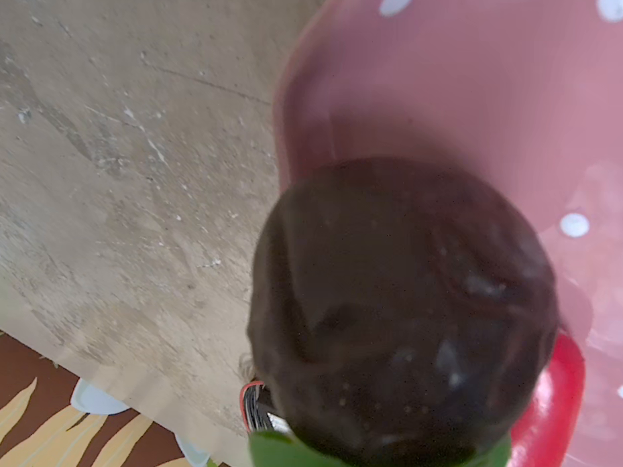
Which is farther away in this picture, the spot at (128, 358) or the spot at (613, 345)?
the spot at (128, 358)

Which is farther away in this picture, the spot at (513, 75) or the spot at (75, 212)?
the spot at (75, 212)

Which is farther away in this picture, the spot at (278, 5) or the spot at (553, 118)?
the spot at (278, 5)

In this picture, how far from the camera is the spot at (594, 82)?
7.8 cm

